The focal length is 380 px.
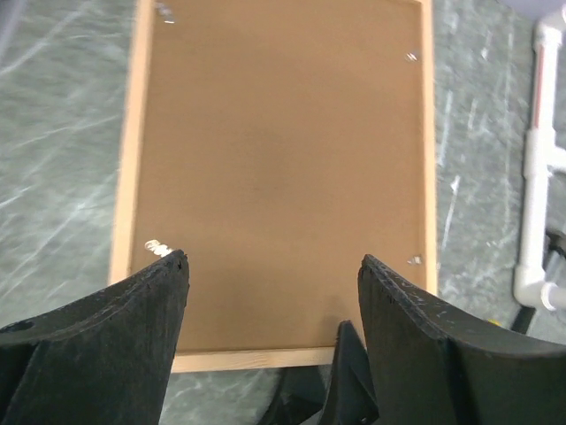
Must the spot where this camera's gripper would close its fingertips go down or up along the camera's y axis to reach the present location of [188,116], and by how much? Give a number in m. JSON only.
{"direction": "up", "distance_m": 0.114}

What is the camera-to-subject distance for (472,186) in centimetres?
49.5

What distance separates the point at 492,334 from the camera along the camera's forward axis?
0.074 metres

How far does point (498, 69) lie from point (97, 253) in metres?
0.555

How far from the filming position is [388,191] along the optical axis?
1.485 feet

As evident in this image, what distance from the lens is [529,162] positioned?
1.673 ft

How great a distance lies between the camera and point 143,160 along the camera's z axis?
36.5 centimetres

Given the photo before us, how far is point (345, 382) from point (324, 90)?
11.99 inches

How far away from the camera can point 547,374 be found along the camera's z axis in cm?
4.4

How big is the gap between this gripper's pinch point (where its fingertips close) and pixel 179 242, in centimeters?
24.3

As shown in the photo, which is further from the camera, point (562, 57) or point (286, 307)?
point (562, 57)

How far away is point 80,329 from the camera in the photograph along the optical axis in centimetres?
7.4

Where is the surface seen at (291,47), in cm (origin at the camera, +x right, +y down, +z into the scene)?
(1.0, -18.3, 42.4)

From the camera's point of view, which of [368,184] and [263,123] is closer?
[263,123]

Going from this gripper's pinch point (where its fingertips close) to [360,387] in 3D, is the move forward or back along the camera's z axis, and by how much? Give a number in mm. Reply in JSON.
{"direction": "forward", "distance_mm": 172}

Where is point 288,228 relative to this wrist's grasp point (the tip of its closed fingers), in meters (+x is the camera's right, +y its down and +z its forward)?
(0.010, -0.001, 0.262)

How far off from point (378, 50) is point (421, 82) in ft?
0.221

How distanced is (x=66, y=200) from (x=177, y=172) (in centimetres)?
10.1

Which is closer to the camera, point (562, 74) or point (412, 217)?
point (412, 217)

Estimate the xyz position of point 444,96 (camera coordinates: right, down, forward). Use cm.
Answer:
(21.0, -15.1, 49.2)

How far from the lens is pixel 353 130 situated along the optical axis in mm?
444

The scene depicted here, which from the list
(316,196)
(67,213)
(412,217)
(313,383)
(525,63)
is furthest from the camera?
(525,63)

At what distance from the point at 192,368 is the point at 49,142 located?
249 millimetres

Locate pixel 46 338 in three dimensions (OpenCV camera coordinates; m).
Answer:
(-0.040, 0.022, 0.065)

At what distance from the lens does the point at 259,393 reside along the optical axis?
0.389 m

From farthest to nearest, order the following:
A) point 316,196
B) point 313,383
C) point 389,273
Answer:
point 316,196 > point 313,383 > point 389,273

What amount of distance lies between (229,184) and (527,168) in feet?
1.335
